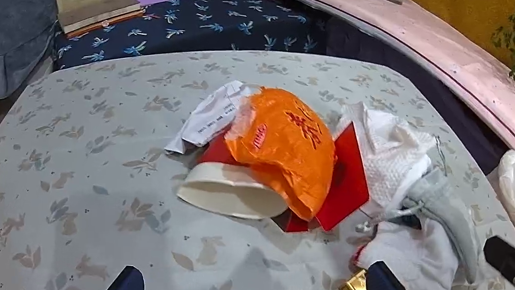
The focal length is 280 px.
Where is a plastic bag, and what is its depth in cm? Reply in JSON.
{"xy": [275, 135], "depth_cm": 17.9}
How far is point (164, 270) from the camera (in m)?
0.188
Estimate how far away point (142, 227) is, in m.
0.206
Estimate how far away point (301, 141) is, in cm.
18.0
